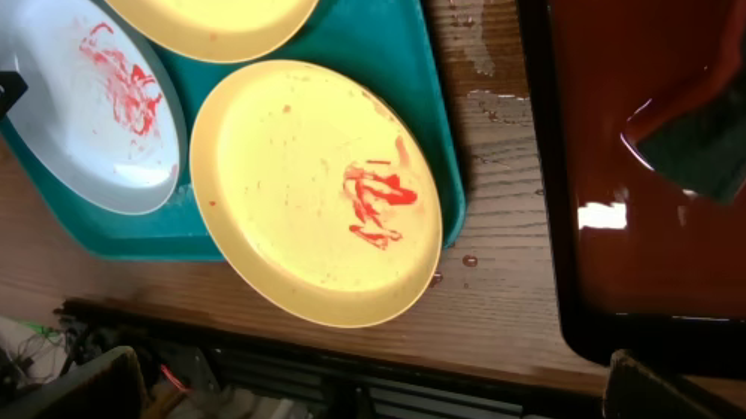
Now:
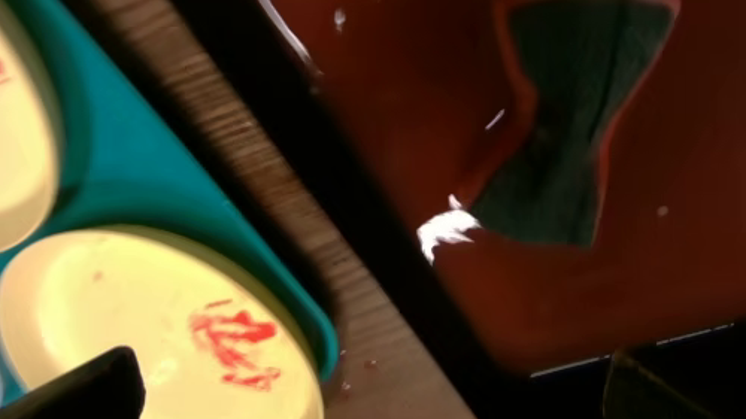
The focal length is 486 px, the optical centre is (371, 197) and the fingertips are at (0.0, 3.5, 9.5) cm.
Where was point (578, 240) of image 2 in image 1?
[720, 195]
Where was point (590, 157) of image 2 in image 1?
out of view
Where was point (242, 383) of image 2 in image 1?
[363, 237]
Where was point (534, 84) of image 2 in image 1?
[741, 53]
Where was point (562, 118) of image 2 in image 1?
out of view
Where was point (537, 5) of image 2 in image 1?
out of view
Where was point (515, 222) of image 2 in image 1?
[674, 164]
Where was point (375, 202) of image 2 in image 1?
[555, 115]
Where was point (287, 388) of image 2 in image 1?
[400, 252]
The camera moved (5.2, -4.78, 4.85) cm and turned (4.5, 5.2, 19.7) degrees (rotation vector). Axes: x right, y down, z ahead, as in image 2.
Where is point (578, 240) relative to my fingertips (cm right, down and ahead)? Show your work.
Match in image 1: (720, 195)
Lens distortion: small
Without the rotation = (720, 195) rotated by (-4.5, -5.2, -19.7) degrees = (643, 128)
Shift in y = 128 - 240 = -112 px
Pixels from centre = 128 - 197 = -69 px
Depth = (focal length * move down - pixels from centre * move ahead) / shift = (486 * (-4.78) - (-69) * 4.85) / (-112) = (-2323.08 - (-334.65)) / (-112) = -1988.43 / (-112) = 17.8 cm
Right of the camera = (x - centre x) * depth / focal length = (578 - 371) * 17.8 / 486 = 7.6 cm
Down from the camera = (y - centre y) * depth / focal length = (240 - 197) * 17.8 / 486 = 1.6 cm
From the fingertips = (right, down, depth) - fingertips = (7.6, 1.6, 17.8) - (0.0, 3.5, 9.5) = (7.6, -1.9, 8.3) cm
Would the fingertips close on that exact spot? no
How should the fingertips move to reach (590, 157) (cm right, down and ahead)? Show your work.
Match in image 1: out of view, so can't triangulate
Depth ~ 16.1 cm
Right of the camera = (x - centre x) * depth / focal length = (590 - 371) * 16.1 / 486 = 7.3 cm
Down from the camera = (y - centre y) * depth / focal length = (157 - 197) * 16.1 / 486 = -1.3 cm
From the fingertips = (right, down, depth) - fingertips = (7.3, -1.3, 16.1) - (0.0, 3.5, 9.5) = (7.3, -4.8, 6.6) cm
Would the fingertips close on that exact spot? no
